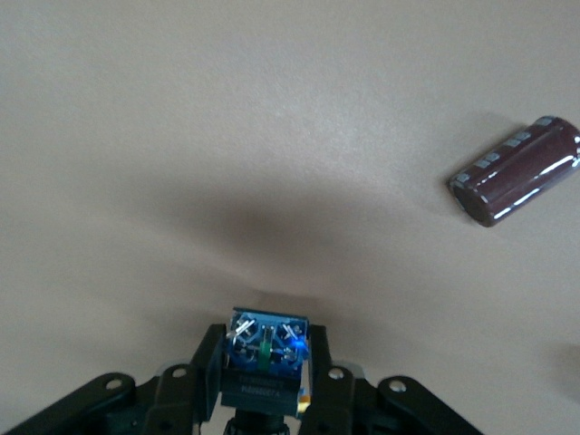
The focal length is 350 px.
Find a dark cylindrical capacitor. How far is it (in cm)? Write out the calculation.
Position in the image: (516, 171)
Endpoints: (501, 141), (537, 195)
Size in the image = √((537 - 501)² + (195 - 141)²) = 65 px
True size ≈ 2.9 cm
Distance from the camera = focal length · true size / size in the image = 350 · 2.9 / 65 = 15.6 cm
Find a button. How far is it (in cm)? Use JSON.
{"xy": [265, 355], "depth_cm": 14.8}
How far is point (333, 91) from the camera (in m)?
0.178
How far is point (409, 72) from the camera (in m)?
0.175
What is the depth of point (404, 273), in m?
0.189
